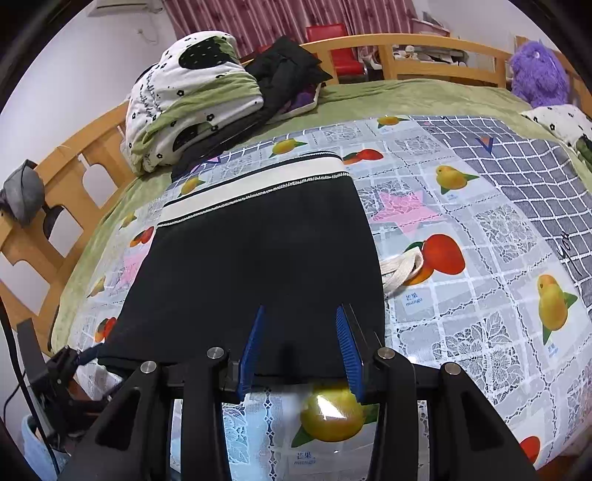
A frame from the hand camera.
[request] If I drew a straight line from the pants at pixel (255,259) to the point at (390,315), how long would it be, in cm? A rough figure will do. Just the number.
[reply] 14
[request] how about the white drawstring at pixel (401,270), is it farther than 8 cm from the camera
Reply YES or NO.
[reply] YES
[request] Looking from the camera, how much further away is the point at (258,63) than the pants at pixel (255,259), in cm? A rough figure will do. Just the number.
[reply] 42
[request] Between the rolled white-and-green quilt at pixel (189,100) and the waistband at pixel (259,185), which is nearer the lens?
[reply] waistband
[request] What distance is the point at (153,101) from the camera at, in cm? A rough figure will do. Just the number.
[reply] 52
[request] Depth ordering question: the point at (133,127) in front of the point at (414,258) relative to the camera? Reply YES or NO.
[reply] NO
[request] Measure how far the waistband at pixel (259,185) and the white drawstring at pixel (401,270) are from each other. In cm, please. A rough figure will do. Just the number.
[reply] 19
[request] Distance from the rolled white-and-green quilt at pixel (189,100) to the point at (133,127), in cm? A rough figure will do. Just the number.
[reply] 29
